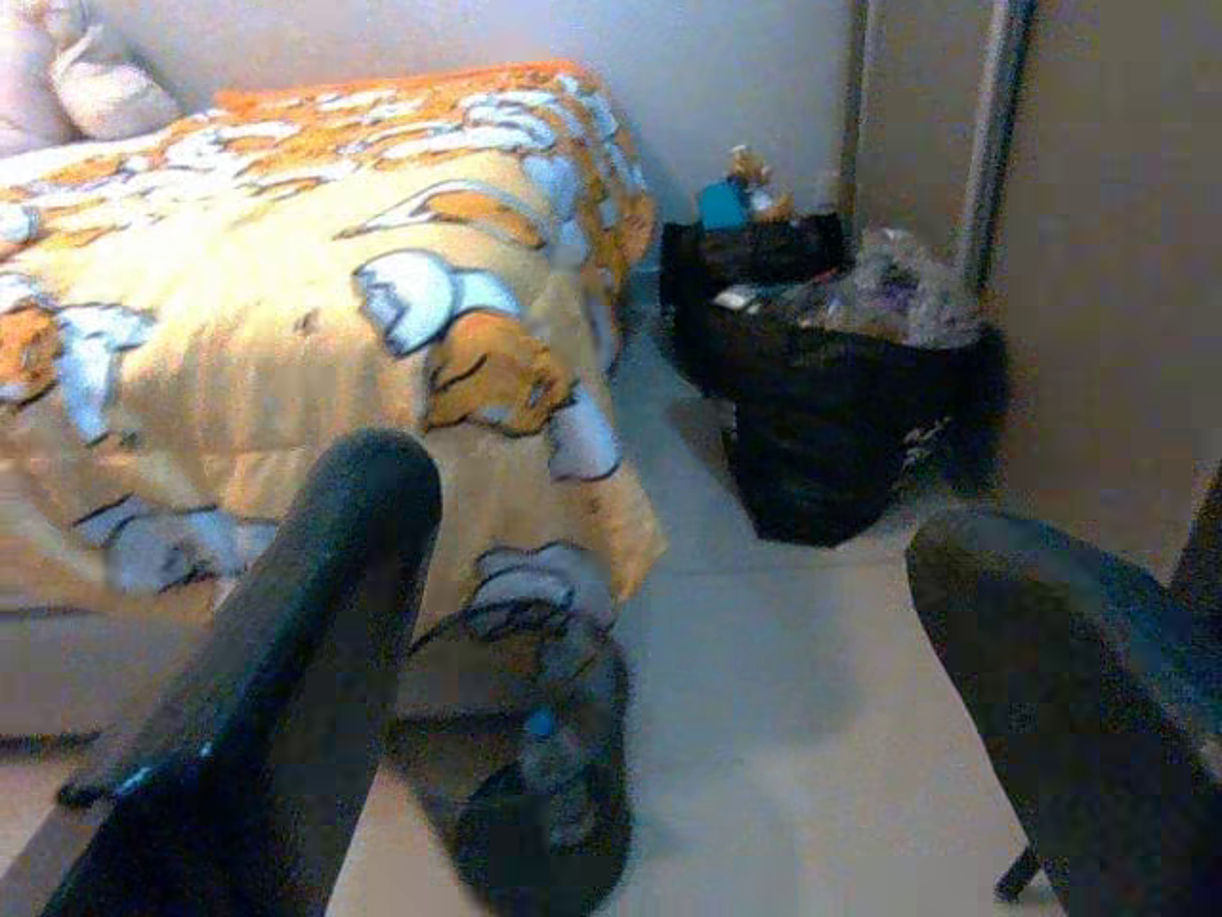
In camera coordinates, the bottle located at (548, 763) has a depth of 78.5 centimeters.
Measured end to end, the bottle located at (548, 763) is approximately 13.7 centimeters.
